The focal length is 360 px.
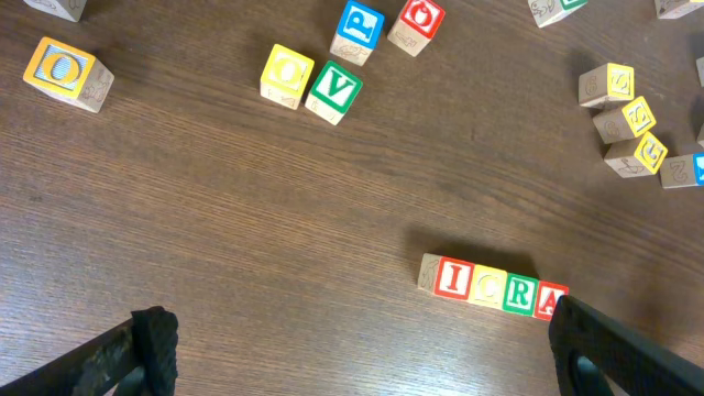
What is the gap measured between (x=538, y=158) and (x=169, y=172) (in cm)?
31.5

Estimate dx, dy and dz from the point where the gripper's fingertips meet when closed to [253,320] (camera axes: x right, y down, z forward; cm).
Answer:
(-7.2, 5.6, 16.8)

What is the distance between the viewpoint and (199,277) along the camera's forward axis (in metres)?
0.256

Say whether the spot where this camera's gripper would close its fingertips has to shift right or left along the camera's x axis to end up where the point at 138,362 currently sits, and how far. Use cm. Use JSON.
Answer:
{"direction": "left", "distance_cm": 4.5}

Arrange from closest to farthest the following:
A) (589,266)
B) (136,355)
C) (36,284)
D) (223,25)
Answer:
1. (136,355)
2. (36,284)
3. (223,25)
4. (589,266)

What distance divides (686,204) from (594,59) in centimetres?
18.4

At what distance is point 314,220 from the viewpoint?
0.278 metres

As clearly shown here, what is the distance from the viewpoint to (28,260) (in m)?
0.231

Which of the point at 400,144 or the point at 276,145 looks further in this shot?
the point at 400,144

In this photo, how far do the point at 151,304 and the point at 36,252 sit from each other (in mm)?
79

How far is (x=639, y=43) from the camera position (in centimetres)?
37.4

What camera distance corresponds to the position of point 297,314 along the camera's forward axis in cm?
27.1

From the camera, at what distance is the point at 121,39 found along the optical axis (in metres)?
0.252

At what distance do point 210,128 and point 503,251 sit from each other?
0.264 meters

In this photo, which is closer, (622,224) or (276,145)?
(276,145)

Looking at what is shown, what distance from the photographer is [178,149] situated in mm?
258

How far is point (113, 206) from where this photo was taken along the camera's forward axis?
24.5 centimetres

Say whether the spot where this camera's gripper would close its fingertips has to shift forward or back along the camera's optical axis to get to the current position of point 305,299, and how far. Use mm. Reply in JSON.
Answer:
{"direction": "forward", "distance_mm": 178}

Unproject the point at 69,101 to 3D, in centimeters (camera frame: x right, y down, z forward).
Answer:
(-18.5, -6.3, 23.1)

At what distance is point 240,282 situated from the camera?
0.263m

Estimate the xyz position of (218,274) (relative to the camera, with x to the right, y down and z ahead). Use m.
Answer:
(-0.097, 0.055, 0.259)

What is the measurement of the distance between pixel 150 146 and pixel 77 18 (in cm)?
9.9

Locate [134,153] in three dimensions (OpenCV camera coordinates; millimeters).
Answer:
(-153, -32, 250)

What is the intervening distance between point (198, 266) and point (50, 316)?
95 mm

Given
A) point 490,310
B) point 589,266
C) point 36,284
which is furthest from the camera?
point 589,266

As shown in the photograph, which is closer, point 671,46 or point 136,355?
point 136,355

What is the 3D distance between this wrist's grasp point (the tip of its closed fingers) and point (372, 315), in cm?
19.9
